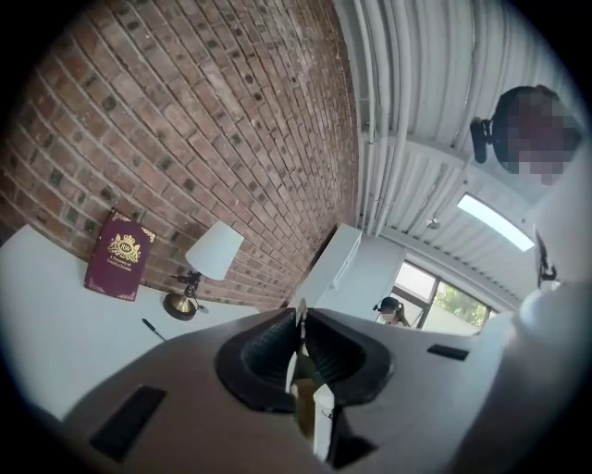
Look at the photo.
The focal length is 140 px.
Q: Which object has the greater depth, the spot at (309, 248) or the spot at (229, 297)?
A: spot at (309, 248)
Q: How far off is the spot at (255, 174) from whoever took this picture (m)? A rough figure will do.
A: 0.6
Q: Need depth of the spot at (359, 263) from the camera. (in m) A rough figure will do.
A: 2.4
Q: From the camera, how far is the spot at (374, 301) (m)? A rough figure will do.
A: 2.1
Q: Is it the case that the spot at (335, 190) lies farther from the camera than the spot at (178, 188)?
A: Yes
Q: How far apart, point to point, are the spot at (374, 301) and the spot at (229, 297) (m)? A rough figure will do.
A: 2.3
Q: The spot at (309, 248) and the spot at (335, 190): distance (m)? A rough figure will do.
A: 0.6
